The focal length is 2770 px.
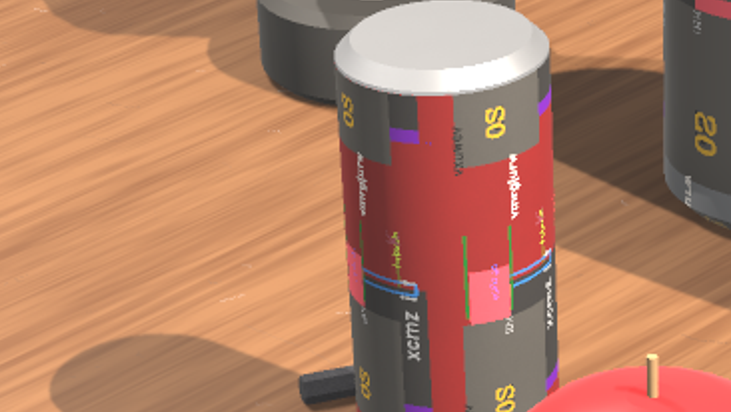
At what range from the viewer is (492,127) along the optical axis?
2.198 feet

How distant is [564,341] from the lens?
819mm

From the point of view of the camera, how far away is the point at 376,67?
671 millimetres

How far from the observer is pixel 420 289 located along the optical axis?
0.688m

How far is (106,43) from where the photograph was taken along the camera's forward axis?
1.048 meters

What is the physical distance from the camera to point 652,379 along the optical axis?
63.1 cm

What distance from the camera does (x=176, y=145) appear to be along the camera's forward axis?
0.960m

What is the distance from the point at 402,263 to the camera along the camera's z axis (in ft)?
2.252
